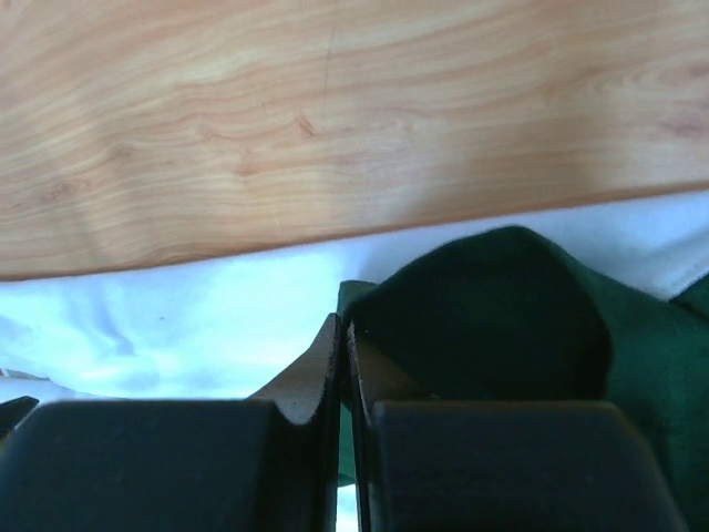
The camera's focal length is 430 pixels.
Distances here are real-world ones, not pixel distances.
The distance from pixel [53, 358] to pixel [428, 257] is 36.1 centimetres.
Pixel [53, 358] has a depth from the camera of 36.5 centimetres.
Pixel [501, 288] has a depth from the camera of 15.3 centimetres.
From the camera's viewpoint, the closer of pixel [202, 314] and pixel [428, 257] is pixel [428, 257].
